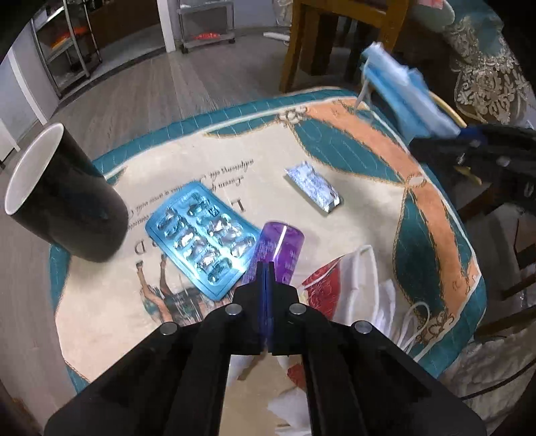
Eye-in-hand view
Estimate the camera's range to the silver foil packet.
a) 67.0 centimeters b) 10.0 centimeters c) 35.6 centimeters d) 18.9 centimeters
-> d
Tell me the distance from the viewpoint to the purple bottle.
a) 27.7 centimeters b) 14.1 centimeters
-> b
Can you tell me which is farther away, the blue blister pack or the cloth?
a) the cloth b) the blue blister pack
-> a
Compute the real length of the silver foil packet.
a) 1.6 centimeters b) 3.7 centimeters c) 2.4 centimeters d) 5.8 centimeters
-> d
